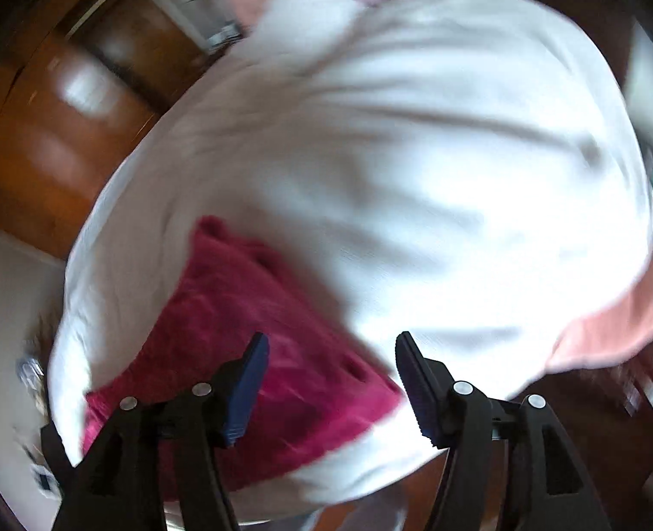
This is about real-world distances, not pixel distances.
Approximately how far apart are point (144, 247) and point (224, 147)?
224 millimetres

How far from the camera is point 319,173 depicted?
191 mm

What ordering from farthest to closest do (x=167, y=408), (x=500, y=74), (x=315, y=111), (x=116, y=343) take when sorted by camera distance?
(x=116, y=343), (x=315, y=111), (x=500, y=74), (x=167, y=408)

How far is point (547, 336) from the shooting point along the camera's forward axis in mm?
166

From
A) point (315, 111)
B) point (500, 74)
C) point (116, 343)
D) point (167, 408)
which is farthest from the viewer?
point (116, 343)

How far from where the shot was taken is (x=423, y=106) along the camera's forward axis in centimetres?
16.4

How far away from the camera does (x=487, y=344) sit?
16.0 centimetres

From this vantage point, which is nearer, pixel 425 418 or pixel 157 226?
pixel 425 418

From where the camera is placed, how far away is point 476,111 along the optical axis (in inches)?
5.63

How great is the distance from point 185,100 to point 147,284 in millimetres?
1182

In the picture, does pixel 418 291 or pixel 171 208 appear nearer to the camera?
pixel 418 291

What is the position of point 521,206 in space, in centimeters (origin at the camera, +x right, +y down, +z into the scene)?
(12.5, -3.9, 13.4)

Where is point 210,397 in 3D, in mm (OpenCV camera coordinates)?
(-38, 42, 73)

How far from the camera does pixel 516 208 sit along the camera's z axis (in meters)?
0.135

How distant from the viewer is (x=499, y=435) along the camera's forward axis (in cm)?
5.8

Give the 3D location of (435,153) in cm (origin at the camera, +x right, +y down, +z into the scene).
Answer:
(7.0, -7.3, 15.3)

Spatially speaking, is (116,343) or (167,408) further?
(116,343)

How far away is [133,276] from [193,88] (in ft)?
4.045

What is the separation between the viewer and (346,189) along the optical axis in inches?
6.86

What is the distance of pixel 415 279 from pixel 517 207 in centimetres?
8.4

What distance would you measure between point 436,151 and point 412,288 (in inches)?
3.58

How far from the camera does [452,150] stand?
14.9 centimetres

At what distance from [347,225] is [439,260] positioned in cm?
6.3
